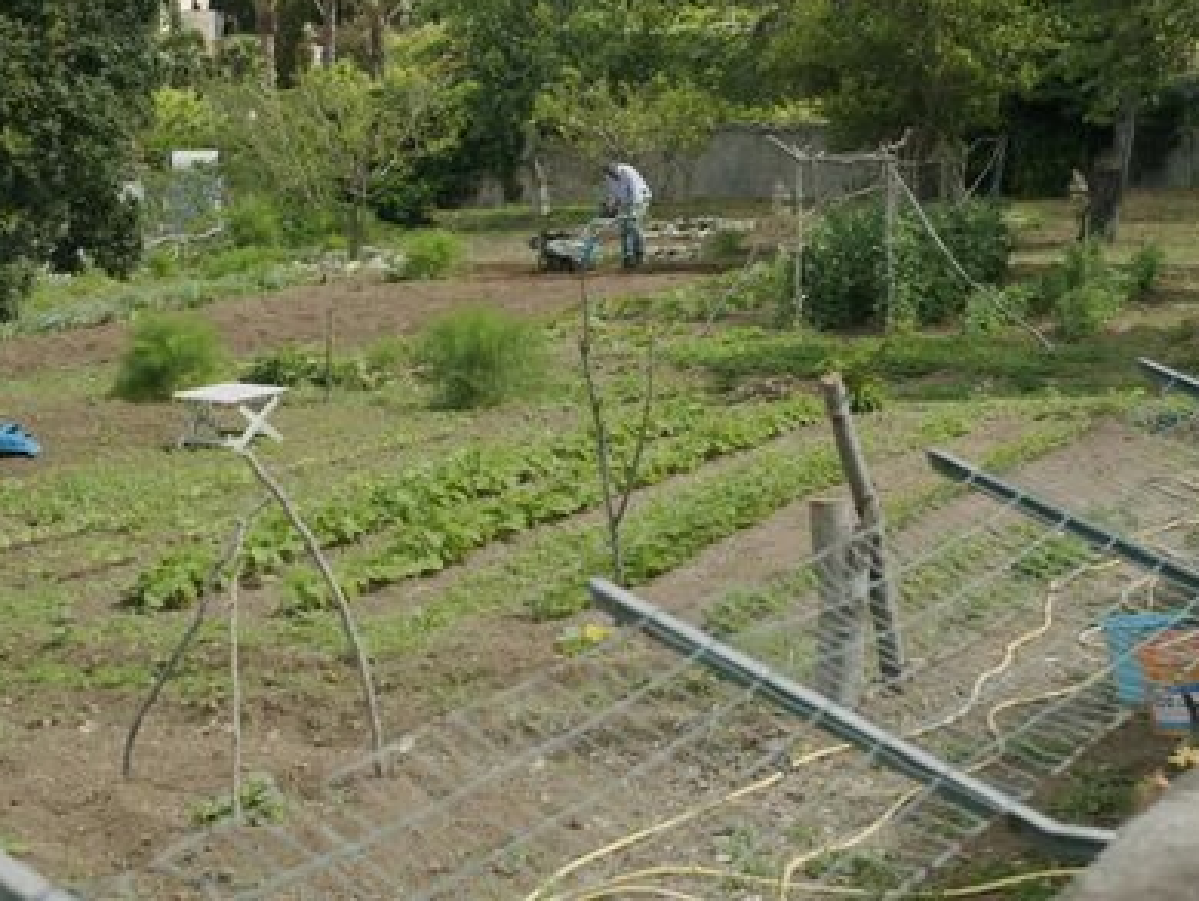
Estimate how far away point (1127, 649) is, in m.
6.684
